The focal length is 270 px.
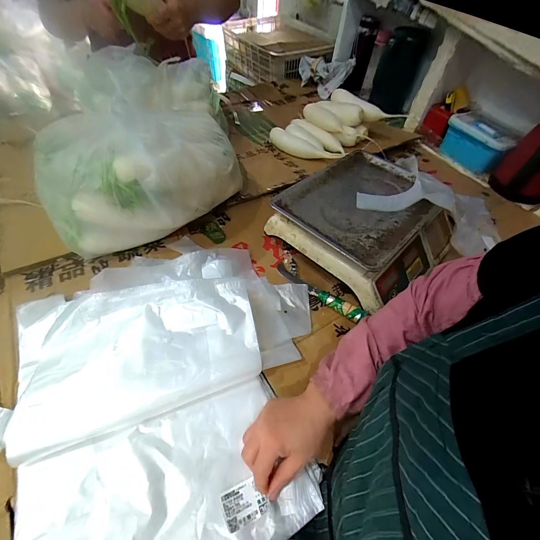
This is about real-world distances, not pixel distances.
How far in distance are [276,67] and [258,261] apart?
0.971m

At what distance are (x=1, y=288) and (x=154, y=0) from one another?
71.7 cm

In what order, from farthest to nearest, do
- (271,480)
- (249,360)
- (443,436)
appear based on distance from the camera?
(249,360) → (271,480) → (443,436)

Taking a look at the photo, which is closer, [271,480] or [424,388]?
[424,388]

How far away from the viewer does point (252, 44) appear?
1185 millimetres

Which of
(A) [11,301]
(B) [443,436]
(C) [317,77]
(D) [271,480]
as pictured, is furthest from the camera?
(C) [317,77]

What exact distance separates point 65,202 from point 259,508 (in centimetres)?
52.6

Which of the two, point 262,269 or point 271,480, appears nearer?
point 271,480

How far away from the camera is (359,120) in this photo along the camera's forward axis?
85.9 centimetres

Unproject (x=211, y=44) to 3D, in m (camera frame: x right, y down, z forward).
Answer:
(-0.386, -1.493, 1.792)

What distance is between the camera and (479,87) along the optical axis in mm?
868

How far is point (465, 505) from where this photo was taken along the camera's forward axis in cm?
15.2

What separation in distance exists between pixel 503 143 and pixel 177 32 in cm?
99.6

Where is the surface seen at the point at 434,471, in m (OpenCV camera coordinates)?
(0.104, 0.127, 0.170)

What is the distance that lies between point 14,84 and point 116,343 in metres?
1.905

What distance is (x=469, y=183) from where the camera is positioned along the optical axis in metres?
0.835

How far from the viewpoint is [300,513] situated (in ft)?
1.050

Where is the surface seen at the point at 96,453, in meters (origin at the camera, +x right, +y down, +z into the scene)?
(-0.217, 0.229, 0.338)

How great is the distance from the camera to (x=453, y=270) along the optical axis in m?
0.314

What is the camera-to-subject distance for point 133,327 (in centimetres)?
38.5

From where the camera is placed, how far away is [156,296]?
0.406m

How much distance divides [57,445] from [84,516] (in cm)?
8.2

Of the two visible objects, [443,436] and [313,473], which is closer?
[443,436]
